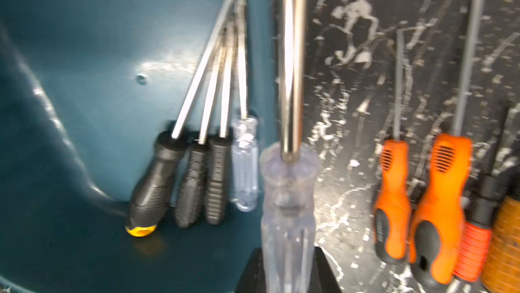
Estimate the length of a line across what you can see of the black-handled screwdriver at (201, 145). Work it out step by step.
Actual size ≈ 13.3 cm
Opposite edges: (184, 228), (223, 42)
Size in the image = √((223 - 184)² + (228 - 42)²) = 190 px
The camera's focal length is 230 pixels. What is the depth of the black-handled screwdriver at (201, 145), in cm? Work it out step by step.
Depth = focal length × actual size / size in the image = 230 × 13.3 / 190 = 16.1 cm
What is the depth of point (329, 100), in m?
0.177
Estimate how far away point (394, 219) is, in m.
0.162
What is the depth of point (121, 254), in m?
0.168
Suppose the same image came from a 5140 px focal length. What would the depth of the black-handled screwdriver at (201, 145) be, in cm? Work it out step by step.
Depth = focal length × actual size / size in the image = 5140 × 13.3 / 190 = 359.8 cm
